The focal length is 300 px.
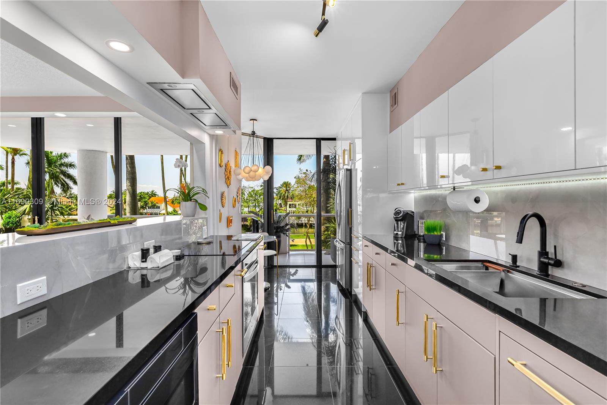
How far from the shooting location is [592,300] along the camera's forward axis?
44.3 inches

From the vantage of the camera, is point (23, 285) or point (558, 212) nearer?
point (23, 285)

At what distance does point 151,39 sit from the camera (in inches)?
58.4

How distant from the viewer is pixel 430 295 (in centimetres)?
171

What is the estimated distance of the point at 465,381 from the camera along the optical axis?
1329 mm

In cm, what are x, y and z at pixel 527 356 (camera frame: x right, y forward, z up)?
(73, 96, -50)

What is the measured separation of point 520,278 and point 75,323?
2.03m

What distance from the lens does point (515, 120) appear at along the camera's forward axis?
1442mm

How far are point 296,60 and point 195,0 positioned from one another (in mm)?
1114

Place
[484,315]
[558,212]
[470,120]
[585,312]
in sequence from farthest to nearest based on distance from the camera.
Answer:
[470,120]
[558,212]
[484,315]
[585,312]

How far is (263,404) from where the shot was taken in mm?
1947

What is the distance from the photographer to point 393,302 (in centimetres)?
242

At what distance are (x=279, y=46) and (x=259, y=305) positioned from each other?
249cm

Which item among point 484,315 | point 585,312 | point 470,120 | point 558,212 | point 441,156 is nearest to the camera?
point 585,312

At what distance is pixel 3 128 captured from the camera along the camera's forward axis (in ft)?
11.2

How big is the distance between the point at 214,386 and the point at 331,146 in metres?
5.19

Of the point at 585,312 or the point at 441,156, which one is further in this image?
the point at 441,156

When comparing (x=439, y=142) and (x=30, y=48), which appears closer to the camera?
(x=30, y=48)

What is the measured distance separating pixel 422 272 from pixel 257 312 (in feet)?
5.86

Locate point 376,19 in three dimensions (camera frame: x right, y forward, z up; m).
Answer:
(0.54, 2.19, 1.35)

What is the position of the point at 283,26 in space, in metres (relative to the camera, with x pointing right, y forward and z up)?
(-0.16, 2.28, 1.35)

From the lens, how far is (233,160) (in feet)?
16.1
